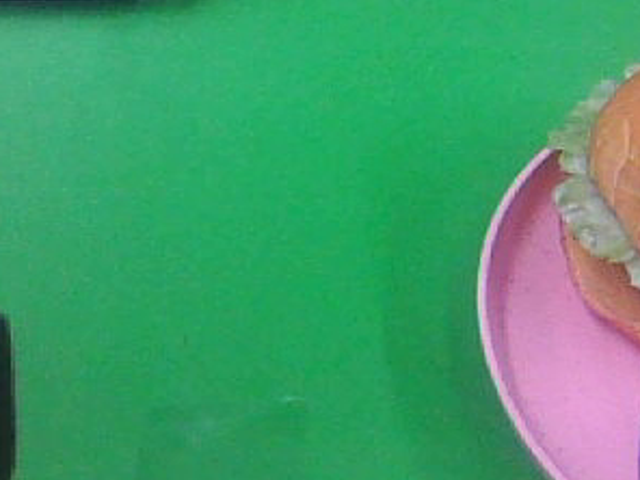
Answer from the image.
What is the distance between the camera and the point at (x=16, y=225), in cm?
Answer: 45.3
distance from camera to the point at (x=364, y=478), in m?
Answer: 0.380
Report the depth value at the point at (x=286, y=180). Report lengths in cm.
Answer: 45.9
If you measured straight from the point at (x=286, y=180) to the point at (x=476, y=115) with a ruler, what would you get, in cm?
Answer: 9.0
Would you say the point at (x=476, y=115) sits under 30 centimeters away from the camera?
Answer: No.
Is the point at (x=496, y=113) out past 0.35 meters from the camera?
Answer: Yes.
